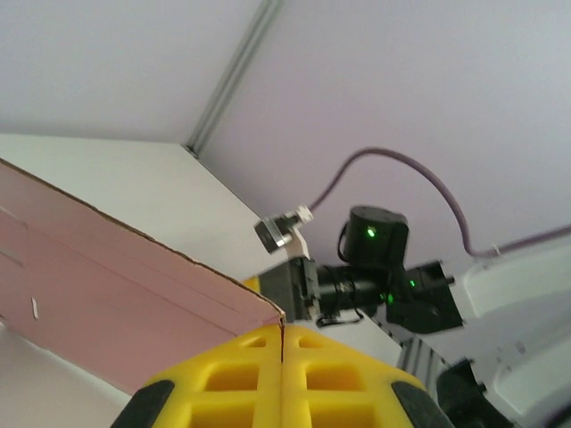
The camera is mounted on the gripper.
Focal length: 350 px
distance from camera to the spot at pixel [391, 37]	28.2 inches
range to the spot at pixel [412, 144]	28.5 inches
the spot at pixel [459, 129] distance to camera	26.7 inches
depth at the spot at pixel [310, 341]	3.2 inches
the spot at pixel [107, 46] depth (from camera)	23.5 inches
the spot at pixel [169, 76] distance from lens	29.5 inches
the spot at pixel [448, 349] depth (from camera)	29.6 inches
